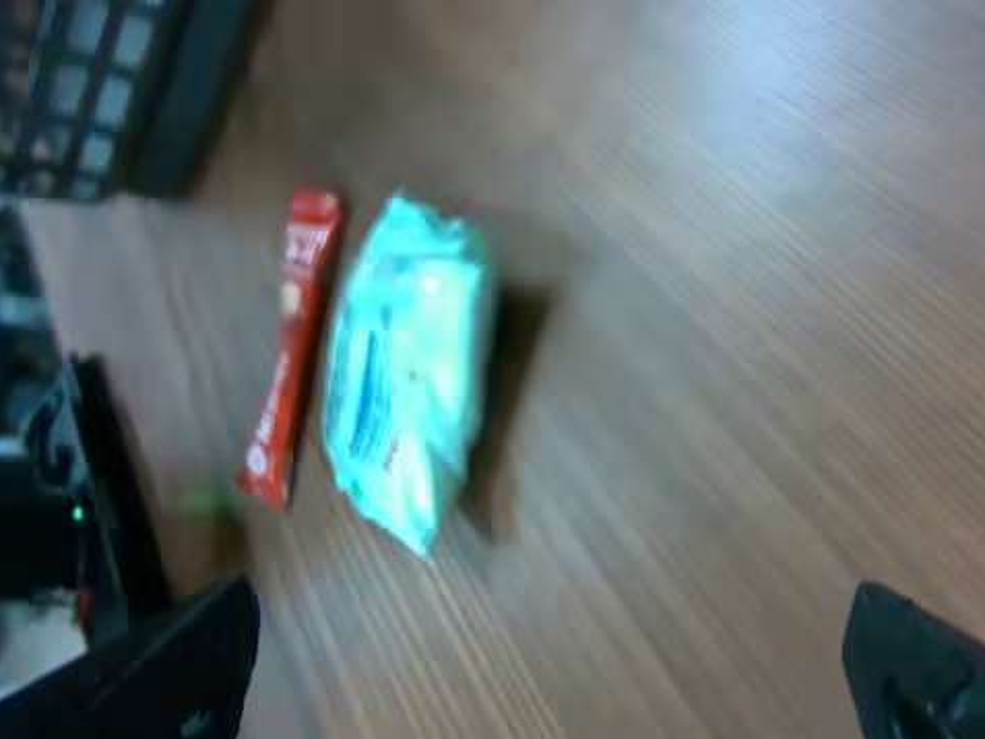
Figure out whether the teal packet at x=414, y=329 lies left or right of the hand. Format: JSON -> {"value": "left"}
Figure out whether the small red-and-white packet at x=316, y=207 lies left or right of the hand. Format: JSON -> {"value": "left"}
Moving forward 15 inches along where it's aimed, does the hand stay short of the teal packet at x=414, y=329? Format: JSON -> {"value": false}
